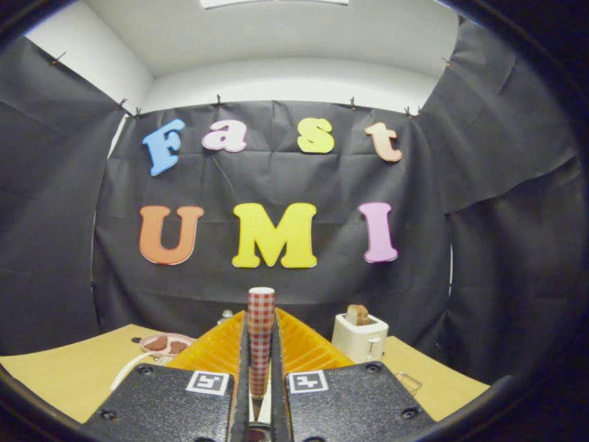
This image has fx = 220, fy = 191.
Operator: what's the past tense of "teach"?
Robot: taught
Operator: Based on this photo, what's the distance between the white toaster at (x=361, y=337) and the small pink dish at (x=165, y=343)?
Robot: 63 centimetres.
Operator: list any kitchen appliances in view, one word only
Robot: Toaster
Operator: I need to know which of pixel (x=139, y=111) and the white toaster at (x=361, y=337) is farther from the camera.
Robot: Pixel (x=139, y=111).
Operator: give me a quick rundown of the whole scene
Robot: A fisheye view over a tan table with black cloth hung behind it. Colourful letters on the cloth spell "Fast UMI". A few kitchen-type items sit on the table, including a pink dish on the left.
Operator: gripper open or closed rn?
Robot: It's closed on a red-and-white checked object.
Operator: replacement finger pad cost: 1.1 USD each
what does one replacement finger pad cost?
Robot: Each one costs 1.1 USD.
